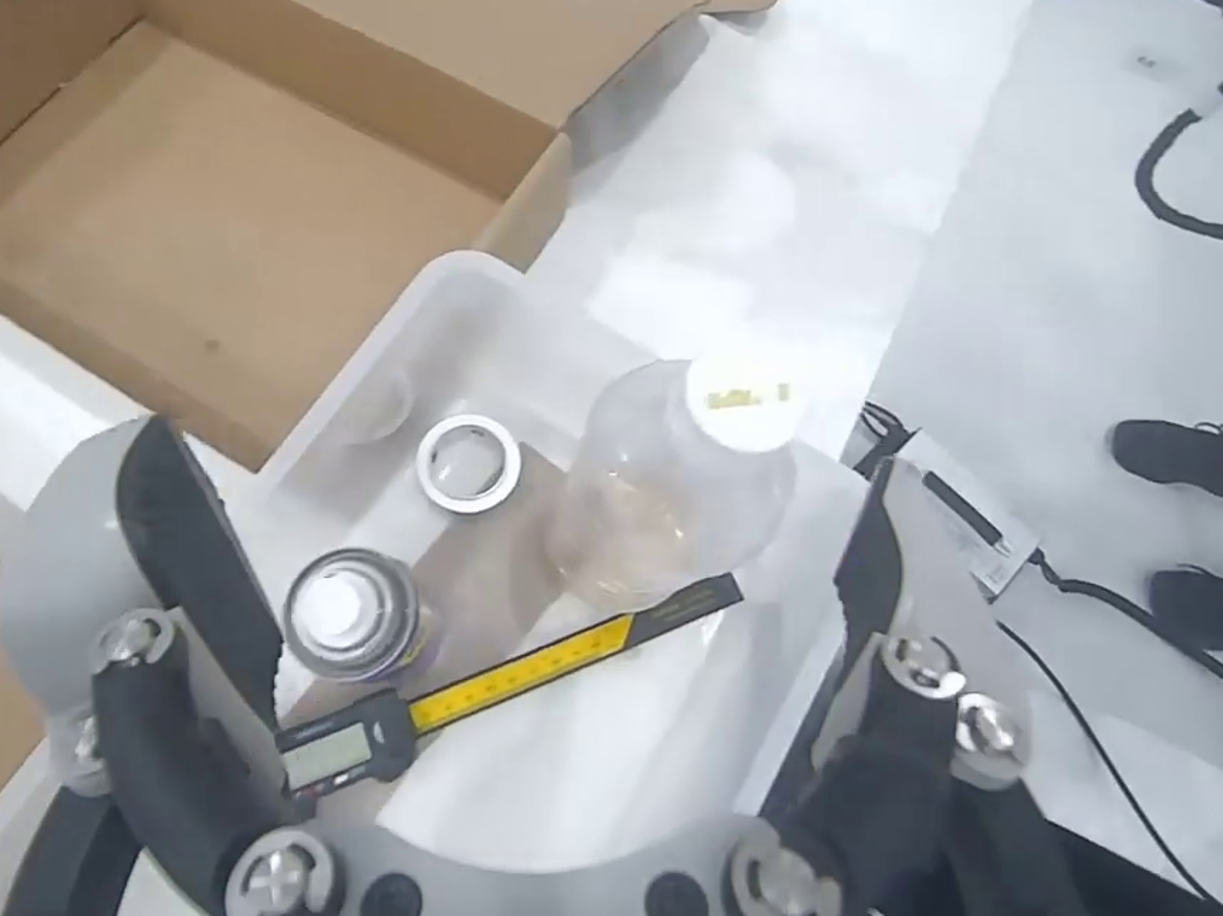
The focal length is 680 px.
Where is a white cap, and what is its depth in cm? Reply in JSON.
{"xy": [746, 404], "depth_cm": 15.4}
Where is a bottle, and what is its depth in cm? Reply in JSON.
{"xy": [682, 472], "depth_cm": 16.9}
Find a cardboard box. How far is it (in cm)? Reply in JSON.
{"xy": [303, 70], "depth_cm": 39.1}
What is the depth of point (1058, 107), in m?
1.34
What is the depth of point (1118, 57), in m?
1.39
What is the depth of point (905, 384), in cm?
112.4
